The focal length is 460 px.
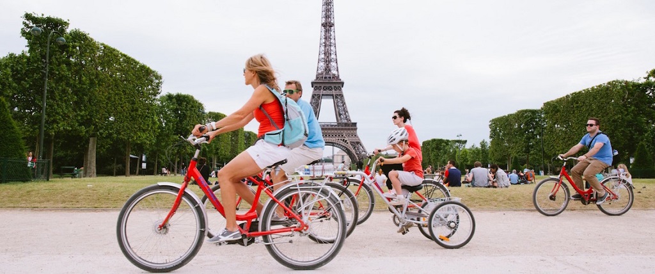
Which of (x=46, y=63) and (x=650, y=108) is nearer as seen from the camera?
(x=46, y=63)

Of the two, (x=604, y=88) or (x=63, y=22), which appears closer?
(x=63, y=22)

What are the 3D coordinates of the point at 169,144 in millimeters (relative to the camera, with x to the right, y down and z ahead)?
(-14298, 667, 42062)

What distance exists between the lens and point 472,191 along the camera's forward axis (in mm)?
11555

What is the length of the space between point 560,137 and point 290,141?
42.6 meters

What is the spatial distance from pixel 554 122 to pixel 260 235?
143ft

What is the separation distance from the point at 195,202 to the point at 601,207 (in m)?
8.16

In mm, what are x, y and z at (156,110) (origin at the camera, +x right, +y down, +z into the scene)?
(-12945, -2008, 35094)

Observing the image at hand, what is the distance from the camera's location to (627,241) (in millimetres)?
5773

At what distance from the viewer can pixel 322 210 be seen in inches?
170

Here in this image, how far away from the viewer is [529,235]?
6215 millimetres

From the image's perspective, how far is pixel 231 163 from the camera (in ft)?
13.3

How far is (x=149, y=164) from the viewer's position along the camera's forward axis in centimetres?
5697

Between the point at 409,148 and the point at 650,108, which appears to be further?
the point at 650,108

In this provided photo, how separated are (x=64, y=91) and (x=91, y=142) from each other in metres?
4.07

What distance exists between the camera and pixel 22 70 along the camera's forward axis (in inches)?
897

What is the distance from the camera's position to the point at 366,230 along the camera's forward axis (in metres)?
6.74

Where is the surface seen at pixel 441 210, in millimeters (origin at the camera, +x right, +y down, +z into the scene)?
(1343, 867, 5488)

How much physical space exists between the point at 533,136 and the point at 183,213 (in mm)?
55683

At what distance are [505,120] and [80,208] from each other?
52813 millimetres

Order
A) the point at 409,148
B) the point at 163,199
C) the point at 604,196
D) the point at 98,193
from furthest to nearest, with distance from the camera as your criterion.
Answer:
the point at 98,193 > the point at 604,196 > the point at 409,148 > the point at 163,199

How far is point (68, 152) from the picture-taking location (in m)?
42.8

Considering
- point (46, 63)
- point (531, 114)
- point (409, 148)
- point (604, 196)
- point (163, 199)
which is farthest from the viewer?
point (531, 114)
